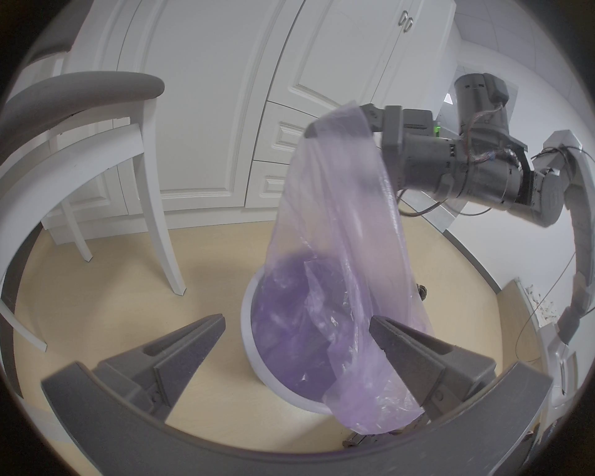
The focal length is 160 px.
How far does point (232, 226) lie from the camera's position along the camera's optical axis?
60.5cm

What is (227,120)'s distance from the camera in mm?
348

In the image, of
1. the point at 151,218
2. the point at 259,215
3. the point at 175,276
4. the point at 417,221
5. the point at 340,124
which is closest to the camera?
the point at 340,124

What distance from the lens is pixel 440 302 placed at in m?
0.642

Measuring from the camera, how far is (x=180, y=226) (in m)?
0.497

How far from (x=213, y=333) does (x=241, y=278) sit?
0.401 m

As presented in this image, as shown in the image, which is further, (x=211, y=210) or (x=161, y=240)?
(x=211, y=210)

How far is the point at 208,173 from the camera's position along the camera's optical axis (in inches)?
16.82

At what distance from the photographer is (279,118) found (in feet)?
1.345

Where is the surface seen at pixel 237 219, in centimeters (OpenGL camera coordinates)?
(-23.8, 7.6, -61.1)

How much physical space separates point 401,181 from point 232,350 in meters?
0.426

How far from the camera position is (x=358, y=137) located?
114 mm

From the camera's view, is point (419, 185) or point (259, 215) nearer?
point (419, 185)

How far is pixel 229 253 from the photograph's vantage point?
50.7 centimetres

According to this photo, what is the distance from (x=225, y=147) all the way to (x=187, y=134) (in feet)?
0.373

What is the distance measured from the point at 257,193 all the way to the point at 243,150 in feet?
0.551

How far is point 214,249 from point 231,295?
0.179 meters

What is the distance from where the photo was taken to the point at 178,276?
0.318 meters

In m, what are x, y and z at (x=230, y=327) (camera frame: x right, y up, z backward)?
(-0.161, -0.212, -0.339)

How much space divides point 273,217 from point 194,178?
0.359 m

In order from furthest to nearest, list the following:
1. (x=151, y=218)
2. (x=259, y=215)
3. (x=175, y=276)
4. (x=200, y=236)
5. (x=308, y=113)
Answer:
(x=259, y=215) > (x=200, y=236) > (x=308, y=113) > (x=175, y=276) > (x=151, y=218)

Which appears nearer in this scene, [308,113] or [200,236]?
[308,113]

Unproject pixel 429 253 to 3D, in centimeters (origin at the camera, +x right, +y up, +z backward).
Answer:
(105.9, -12.1, -106.1)
